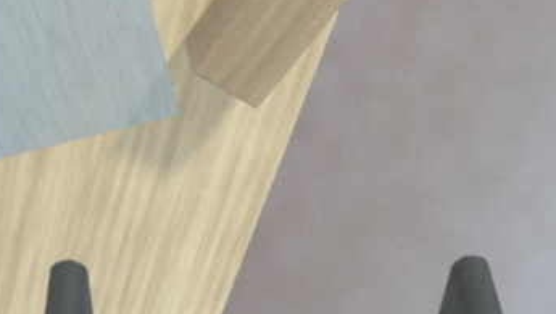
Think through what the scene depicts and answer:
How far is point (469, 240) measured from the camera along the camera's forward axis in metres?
0.782

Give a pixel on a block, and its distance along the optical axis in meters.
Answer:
(263, 18), 0.436 meters

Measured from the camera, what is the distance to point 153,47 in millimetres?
471

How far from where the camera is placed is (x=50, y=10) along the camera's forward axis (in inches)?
17.74

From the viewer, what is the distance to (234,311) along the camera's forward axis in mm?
1315

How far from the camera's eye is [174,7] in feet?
1.516

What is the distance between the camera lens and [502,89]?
2.549 ft
